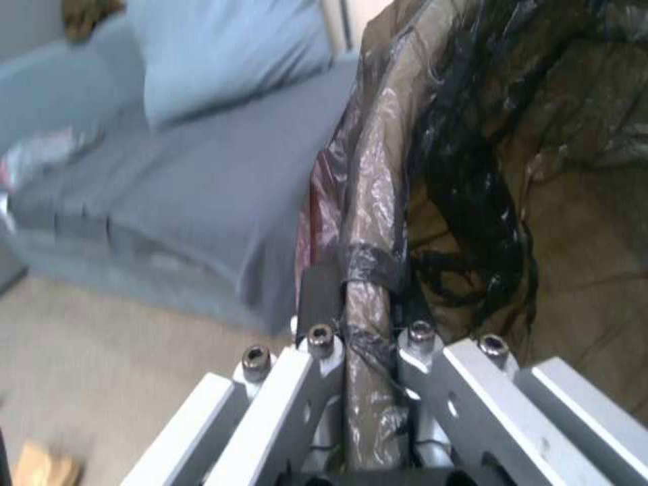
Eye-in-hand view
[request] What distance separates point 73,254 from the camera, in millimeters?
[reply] That's 1184 mm.
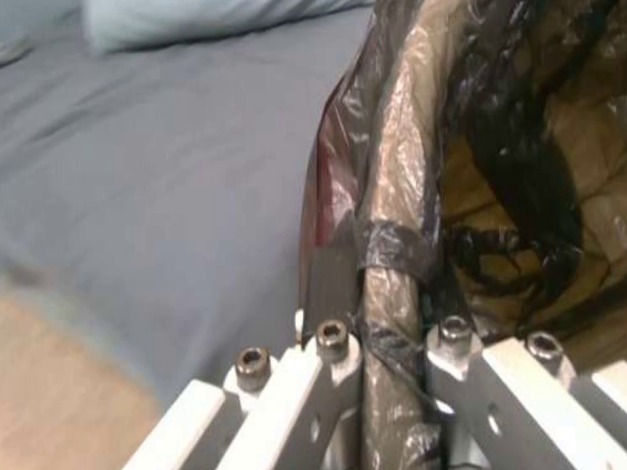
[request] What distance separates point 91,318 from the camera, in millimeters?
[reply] That's 372 mm.
